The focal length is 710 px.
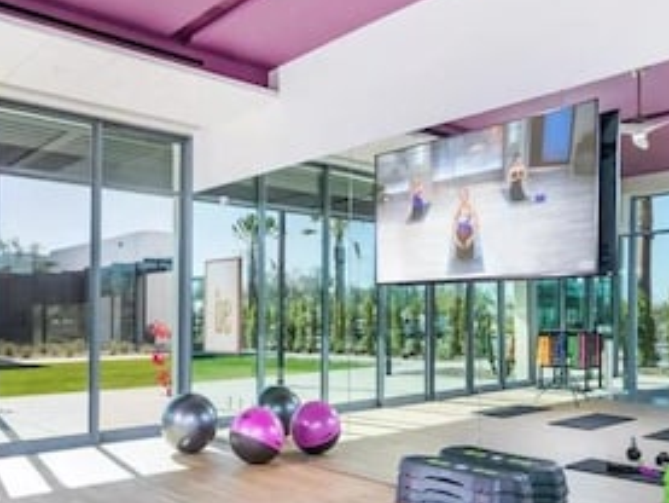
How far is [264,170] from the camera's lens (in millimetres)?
7141

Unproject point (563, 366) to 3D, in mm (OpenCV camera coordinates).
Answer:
(1955, 999, 6470)

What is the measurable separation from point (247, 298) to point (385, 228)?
2.37m

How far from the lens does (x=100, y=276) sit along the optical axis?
7.17m

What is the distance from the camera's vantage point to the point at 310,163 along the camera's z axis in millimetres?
7126

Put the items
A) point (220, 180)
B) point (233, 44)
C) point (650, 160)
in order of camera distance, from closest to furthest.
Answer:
point (650, 160), point (233, 44), point (220, 180)

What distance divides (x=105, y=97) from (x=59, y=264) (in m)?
1.75

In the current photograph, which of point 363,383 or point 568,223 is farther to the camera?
point 363,383

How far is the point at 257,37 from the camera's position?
6.18 meters

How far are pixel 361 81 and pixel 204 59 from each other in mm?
1486

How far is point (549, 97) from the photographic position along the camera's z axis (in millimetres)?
4905

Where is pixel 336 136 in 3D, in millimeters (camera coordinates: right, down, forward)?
(-8, -1013, 6321)

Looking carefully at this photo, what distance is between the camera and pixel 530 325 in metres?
6.71

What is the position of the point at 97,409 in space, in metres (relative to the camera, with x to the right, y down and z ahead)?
(-2.47, 1.64, 7.11)

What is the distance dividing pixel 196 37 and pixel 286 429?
3.74 meters

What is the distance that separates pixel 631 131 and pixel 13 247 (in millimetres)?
5356

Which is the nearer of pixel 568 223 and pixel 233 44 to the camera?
pixel 568 223

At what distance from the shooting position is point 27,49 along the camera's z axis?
17.9 ft

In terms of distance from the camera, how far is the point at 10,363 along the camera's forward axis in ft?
21.4

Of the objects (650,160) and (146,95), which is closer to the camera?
(650,160)

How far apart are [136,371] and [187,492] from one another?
2.45 m

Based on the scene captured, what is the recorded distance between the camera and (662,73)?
14.6 ft

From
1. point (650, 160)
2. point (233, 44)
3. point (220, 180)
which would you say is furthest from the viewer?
point (220, 180)
